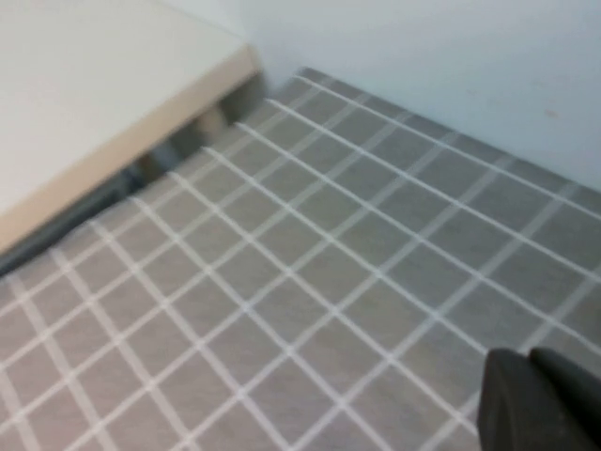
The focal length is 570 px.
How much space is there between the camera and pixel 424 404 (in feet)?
0.972

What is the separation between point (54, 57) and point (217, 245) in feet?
1.399

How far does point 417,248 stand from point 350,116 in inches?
5.76

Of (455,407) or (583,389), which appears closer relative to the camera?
(583,389)

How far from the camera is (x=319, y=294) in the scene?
1.170 feet

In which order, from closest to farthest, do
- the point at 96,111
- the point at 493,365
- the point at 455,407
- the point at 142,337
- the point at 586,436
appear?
the point at 586,436, the point at 493,365, the point at 455,407, the point at 142,337, the point at 96,111

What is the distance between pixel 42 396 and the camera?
36.9 cm

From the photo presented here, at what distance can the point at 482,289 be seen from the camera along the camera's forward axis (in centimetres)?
32.7

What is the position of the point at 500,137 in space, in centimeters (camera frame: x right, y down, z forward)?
(14.7, -7.3, 41.7)

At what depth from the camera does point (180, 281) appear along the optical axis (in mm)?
396

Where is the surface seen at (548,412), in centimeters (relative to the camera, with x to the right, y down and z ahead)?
(3.8, 2.7, 8.8)

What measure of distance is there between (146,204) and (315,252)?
158 mm

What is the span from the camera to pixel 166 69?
611 millimetres

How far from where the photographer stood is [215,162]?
0.465 m

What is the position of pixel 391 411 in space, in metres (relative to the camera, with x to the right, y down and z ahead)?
(0.048, 0.090, 0.299)

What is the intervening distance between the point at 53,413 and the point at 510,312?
0.281 metres

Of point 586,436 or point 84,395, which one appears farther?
point 84,395

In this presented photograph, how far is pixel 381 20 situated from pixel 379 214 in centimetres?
16.4

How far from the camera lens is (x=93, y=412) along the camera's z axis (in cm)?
35.1

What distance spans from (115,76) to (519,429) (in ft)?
2.039

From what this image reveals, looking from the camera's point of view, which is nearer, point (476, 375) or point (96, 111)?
point (476, 375)

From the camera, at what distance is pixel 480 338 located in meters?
0.309

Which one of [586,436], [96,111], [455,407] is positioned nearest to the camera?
[586,436]
